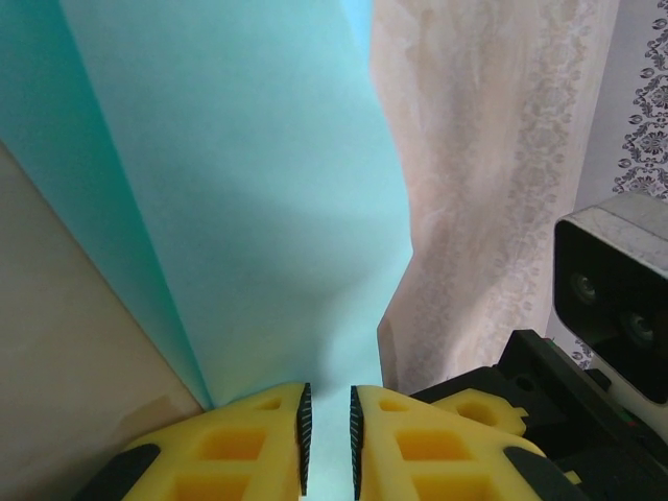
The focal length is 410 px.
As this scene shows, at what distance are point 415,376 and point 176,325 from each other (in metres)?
0.128

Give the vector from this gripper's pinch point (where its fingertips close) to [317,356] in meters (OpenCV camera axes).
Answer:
(-0.003, -0.010, 0.005)

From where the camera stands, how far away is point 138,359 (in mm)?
65

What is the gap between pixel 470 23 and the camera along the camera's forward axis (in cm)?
14.3

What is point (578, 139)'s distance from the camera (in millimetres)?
436

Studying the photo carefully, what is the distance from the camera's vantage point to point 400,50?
109 millimetres

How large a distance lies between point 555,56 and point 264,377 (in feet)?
0.942

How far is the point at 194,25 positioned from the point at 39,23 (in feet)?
0.065

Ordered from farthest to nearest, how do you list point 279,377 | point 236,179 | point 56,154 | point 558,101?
1. point 558,101
2. point 279,377
3. point 236,179
4. point 56,154

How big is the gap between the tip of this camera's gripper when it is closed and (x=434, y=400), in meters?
0.056

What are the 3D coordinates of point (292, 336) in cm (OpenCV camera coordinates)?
(-0.8, 1.8, 9.0)

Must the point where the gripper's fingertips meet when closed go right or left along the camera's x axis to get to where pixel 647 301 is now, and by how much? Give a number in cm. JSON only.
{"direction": "right", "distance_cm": 7.5}

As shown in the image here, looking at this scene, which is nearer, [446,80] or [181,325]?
[181,325]

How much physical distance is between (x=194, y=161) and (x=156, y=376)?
0.118ft

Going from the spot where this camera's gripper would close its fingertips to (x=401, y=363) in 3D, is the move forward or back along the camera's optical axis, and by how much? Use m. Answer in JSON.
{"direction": "forward", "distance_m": 0.063}

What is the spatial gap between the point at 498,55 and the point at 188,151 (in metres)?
0.161

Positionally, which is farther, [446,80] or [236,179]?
[446,80]

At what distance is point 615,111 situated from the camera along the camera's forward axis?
22.19 inches

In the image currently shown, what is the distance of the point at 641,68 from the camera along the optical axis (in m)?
0.542

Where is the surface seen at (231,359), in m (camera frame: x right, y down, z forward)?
(-0.019, 0.020, 0.079)

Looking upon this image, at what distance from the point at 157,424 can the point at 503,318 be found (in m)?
0.284

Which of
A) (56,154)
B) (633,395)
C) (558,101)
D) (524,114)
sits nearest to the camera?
(56,154)

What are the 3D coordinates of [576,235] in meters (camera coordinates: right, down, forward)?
(0.066, -0.005, 0.108)

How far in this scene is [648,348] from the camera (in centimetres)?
10.2

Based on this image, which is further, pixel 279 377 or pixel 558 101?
pixel 558 101

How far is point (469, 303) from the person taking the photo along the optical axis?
21.6 centimetres

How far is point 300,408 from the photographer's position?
80 mm
